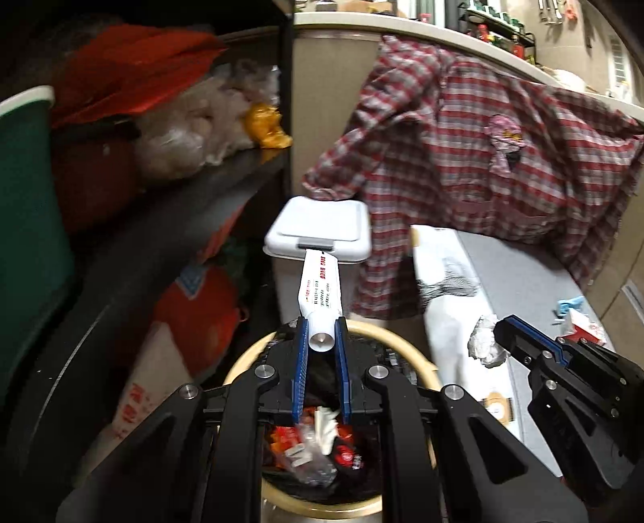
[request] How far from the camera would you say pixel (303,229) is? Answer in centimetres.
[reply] 46.2
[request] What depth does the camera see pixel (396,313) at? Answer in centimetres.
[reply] 73.2
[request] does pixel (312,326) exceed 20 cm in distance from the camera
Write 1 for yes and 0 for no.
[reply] 0
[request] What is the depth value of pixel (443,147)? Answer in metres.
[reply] 0.487
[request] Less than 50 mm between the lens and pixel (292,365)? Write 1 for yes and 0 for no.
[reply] 0
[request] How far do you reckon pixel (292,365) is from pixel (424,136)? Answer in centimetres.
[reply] 56.2
